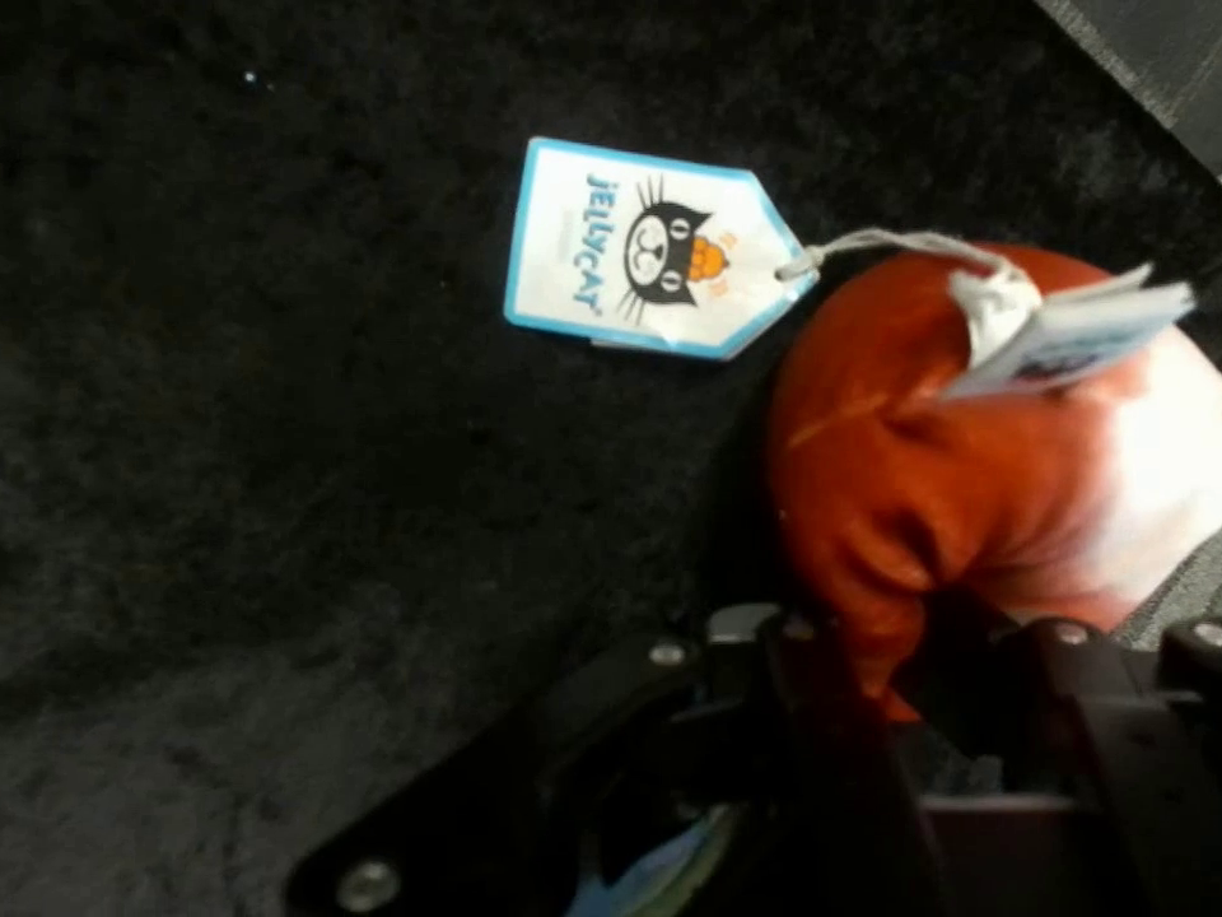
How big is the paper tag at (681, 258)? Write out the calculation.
True size ≈ 5.9 cm
Endpoints: (515, 231), (815, 280)
Size in pixels = √((815 − 515)² + (280 − 231)²) = 304 px
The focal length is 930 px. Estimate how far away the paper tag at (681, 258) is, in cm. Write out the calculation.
Depth = focal length × true size ÷ size in pixels = 930 × 5.9 ÷ 304 = 18.0 cm
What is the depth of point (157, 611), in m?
0.16
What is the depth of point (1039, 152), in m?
0.19
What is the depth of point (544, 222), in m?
0.17
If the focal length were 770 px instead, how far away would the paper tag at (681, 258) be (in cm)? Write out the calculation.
Depth = focal length × true size ÷ size in pixels = 770 × 5.9 ÷ 304 = 14.9 cm
